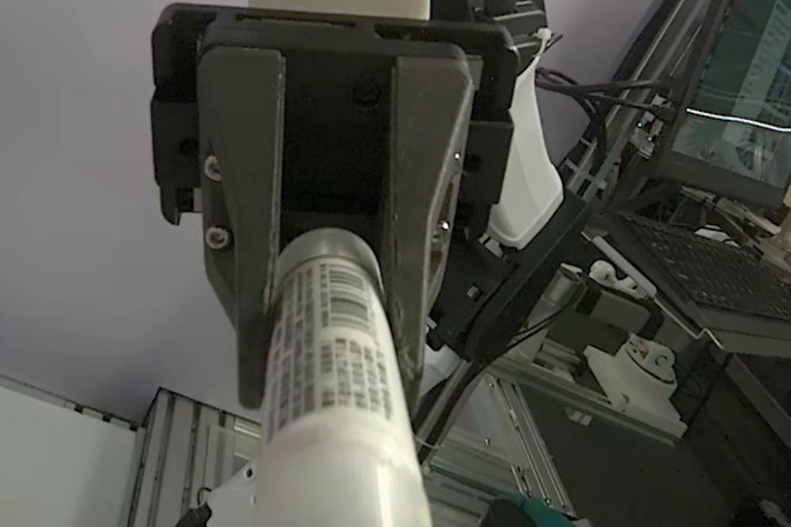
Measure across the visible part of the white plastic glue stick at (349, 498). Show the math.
Physical span ≈ 2.3 cm
Edge pixels: (256, 498), (424, 498)
Span in the image = 424 - 256 = 168 px
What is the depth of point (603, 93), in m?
0.766
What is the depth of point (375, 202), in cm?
20.7
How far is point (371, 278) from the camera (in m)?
0.167
